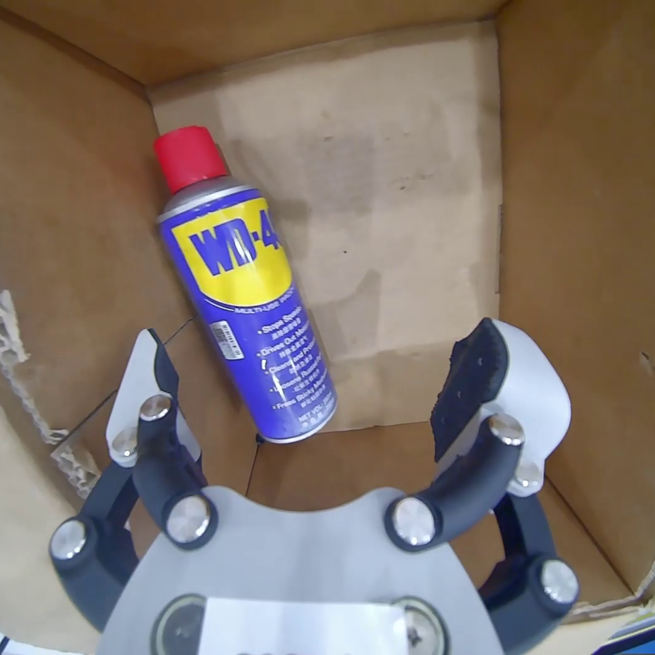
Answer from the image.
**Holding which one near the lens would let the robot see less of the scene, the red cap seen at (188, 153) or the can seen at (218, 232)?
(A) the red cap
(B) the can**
(B) the can

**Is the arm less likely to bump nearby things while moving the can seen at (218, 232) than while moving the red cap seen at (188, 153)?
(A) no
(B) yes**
(A) no

